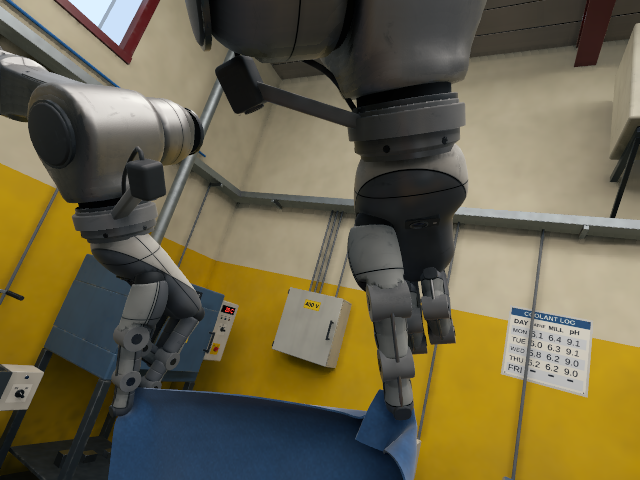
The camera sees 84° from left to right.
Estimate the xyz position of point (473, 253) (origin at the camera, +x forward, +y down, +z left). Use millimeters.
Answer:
(2567, 97, -1107)

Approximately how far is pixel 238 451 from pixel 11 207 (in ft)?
8.414

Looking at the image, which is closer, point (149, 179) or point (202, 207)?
point (149, 179)

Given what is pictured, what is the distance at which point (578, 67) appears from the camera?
2.721 m

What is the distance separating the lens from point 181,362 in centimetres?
229.0

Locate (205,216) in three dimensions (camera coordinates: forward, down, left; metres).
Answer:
(3.404, -0.225, 1.095)

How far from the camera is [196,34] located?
160mm

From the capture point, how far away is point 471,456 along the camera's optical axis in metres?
2.157

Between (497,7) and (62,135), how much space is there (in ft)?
10.900

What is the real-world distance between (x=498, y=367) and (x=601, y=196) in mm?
1319

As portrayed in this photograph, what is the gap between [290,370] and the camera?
2842mm

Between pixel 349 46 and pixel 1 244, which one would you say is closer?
pixel 349 46

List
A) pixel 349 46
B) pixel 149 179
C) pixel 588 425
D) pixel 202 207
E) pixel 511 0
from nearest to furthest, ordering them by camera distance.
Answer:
pixel 349 46, pixel 149 179, pixel 588 425, pixel 511 0, pixel 202 207

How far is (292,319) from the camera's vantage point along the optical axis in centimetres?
278.0

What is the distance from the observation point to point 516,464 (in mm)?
2037

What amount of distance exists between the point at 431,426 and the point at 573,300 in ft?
3.922

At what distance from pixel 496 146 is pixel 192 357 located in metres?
2.719

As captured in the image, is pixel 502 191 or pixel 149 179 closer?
pixel 149 179

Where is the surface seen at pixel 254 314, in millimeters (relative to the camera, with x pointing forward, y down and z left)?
(3171, 664, 583)

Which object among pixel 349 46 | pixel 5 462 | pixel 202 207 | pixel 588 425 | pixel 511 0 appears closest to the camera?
pixel 349 46

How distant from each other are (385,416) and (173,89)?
3.288m

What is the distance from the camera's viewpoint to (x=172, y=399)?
0.301 metres

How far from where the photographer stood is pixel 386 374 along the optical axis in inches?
7.89
